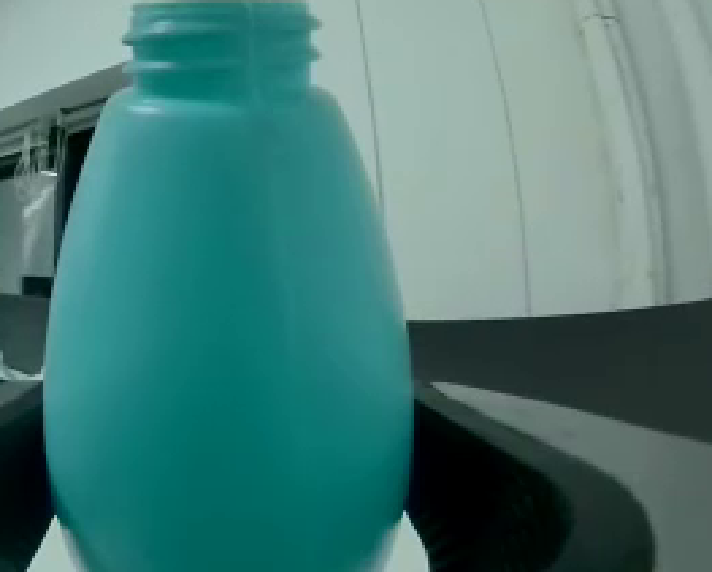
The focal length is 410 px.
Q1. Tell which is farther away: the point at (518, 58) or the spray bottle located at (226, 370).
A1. point at (518, 58)

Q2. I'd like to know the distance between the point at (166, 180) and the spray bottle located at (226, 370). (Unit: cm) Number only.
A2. 3.4

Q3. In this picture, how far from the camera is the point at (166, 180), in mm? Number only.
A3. 62

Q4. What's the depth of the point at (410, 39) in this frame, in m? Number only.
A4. 0.877

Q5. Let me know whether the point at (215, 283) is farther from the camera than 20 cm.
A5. nope

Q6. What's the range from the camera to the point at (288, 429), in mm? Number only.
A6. 73

